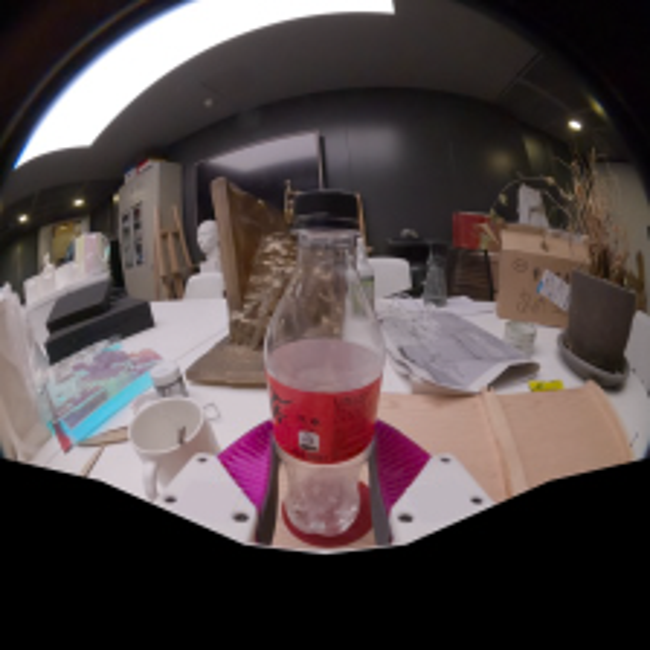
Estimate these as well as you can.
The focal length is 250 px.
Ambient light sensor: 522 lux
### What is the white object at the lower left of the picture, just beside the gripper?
It is a white mug.

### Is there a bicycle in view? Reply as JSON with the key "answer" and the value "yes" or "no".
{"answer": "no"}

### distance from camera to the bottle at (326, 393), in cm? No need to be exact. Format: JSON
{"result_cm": 9}

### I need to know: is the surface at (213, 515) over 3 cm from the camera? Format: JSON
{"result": true}

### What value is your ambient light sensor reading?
My ambient light sensor reads 522 lux.

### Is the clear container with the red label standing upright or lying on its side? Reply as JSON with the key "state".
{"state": "upright"}

